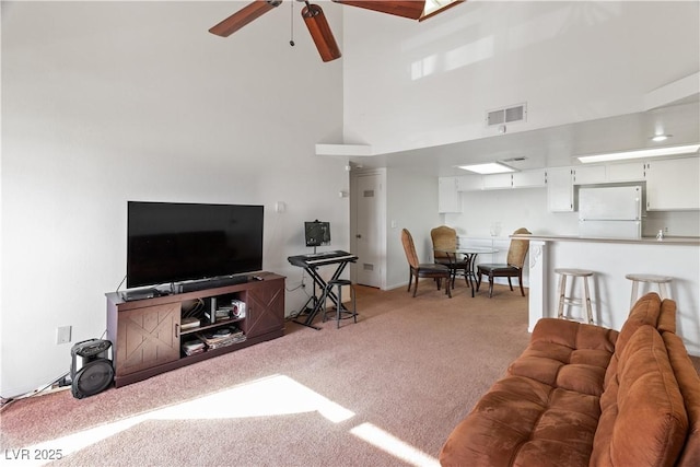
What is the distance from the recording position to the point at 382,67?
174 inches

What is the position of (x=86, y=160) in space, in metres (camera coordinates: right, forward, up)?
(-2.12, 2.68, 0.59)

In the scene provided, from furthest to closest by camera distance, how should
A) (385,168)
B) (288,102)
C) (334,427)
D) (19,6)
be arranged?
(385,168)
(288,102)
(19,6)
(334,427)

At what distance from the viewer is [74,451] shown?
181 cm

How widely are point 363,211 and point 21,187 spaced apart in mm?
4468

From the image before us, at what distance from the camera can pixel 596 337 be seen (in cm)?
219

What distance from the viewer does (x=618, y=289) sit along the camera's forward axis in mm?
3408

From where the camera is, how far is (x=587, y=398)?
5.20 feet

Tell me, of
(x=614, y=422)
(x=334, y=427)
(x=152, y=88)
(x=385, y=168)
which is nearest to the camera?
(x=614, y=422)

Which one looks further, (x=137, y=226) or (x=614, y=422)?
(x=137, y=226)

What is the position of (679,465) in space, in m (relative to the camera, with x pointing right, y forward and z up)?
(0.84, 0.84, -0.59)

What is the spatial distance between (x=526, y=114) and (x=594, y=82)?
22.0 inches

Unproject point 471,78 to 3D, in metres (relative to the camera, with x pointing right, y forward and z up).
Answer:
(1.33, 3.62, 1.69)

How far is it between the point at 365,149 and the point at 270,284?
2256 millimetres

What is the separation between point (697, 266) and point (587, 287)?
0.87 meters

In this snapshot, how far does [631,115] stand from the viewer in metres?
2.81

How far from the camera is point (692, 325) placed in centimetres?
305

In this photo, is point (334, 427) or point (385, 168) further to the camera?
point (385, 168)

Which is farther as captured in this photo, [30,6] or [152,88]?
[152,88]

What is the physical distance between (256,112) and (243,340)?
8.21 ft

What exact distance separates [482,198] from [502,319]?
328 cm

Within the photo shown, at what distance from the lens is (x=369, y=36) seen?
456 cm

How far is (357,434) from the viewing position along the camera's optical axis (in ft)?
6.37
